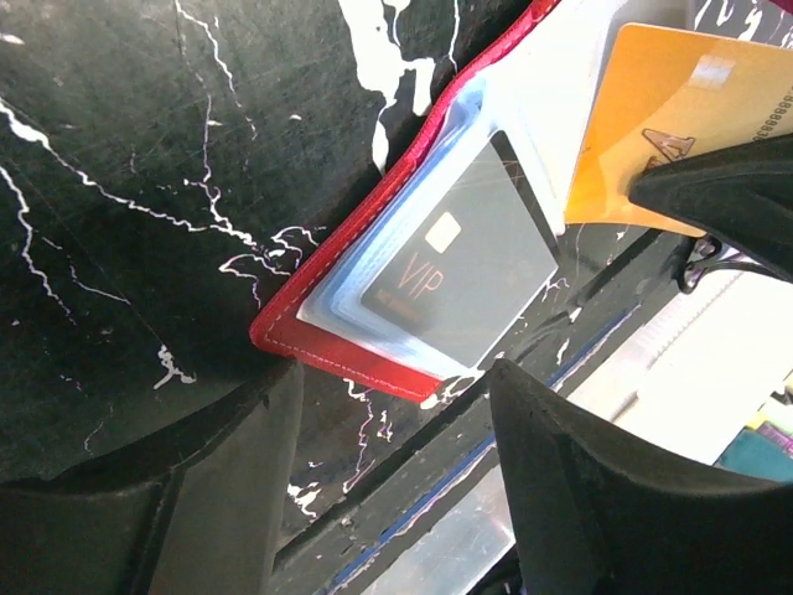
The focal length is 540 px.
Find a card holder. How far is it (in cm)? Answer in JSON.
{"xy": [290, 337], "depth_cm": 13.6}
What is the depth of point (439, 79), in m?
0.123
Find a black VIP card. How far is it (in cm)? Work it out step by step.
Location: (457, 284)
Edges: (415, 335), (533, 193)
Size in pixels = √((533 − 415)² + (335 − 193)²) = 185 px
Actual size ≈ 5.4 cm
Depth = focal length × actual size / size in pixels = 540 × 5.4 / 185 = 15.8 cm
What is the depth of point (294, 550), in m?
0.246
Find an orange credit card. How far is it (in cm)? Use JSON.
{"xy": [703, 93], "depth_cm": 14.8}
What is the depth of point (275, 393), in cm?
12.3
